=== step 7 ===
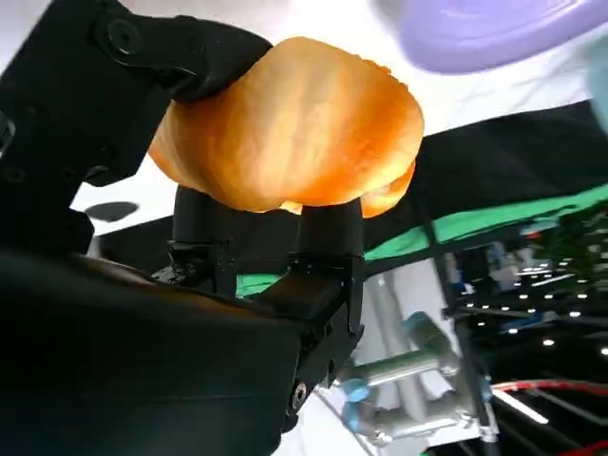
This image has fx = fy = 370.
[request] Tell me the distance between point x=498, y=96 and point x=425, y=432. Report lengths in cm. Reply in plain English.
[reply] About 152.4 cm apart.
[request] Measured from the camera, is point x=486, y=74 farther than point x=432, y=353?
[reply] No.
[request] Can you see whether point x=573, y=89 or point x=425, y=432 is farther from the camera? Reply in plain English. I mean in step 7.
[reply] Probably point x=425, y=432.
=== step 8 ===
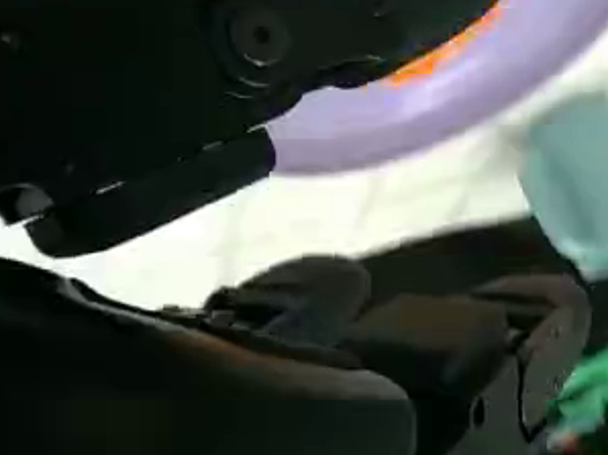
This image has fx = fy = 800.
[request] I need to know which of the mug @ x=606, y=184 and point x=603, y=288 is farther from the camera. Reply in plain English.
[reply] My answer is point x=603, y=288.
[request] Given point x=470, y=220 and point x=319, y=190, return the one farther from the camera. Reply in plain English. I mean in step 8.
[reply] That would be point x=470, y=220.
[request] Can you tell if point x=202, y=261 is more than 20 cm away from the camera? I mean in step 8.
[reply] Yes.
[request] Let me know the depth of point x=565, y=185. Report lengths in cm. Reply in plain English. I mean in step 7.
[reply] The camera is 76.7 cm from point x=565, y=185.
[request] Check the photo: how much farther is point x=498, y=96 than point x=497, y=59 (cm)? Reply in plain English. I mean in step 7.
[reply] I'd say 13.6 cm.
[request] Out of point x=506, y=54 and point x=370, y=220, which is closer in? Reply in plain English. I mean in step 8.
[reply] Point x=506, y=54 is in front.
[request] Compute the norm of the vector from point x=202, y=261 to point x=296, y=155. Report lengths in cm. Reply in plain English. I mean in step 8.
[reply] That's roughly 13.6 cm.
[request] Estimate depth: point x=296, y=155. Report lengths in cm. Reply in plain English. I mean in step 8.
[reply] Roughly 36.2 cm from the viewpoint.
